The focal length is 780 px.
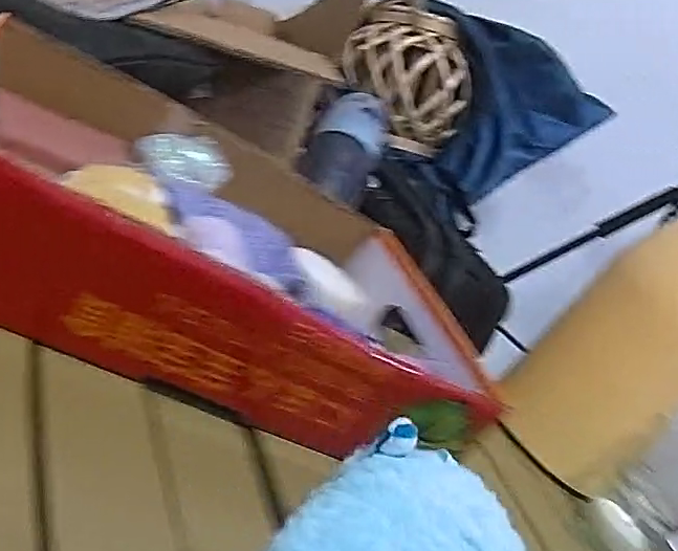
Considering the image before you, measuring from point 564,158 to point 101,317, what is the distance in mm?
1147

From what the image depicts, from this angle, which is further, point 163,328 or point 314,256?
point 314,256

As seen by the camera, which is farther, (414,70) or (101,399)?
(414,70)

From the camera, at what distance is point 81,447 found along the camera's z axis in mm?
277

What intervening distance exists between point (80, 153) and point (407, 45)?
0.64m

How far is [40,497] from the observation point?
0.24m

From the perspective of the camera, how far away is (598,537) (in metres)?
0.54

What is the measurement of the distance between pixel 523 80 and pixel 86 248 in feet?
2.81

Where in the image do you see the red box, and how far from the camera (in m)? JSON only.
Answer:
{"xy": [149, 308], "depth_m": 0.318}

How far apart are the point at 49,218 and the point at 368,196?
51.1 centimetres

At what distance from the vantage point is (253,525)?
1.006ft

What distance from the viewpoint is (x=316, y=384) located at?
36.3cm

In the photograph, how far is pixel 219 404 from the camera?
0.36 meters

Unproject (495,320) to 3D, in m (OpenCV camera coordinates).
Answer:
(0.190, 0.052, 0.944)

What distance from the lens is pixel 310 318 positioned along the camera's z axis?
34.3cm

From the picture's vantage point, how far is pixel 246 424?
0.37 metres

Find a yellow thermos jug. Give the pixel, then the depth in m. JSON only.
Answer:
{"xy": [654, 350], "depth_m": 0.574}

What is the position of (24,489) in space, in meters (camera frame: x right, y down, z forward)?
(-0.106, 0.067, 0.240)

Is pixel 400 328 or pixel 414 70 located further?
pixel 414 70
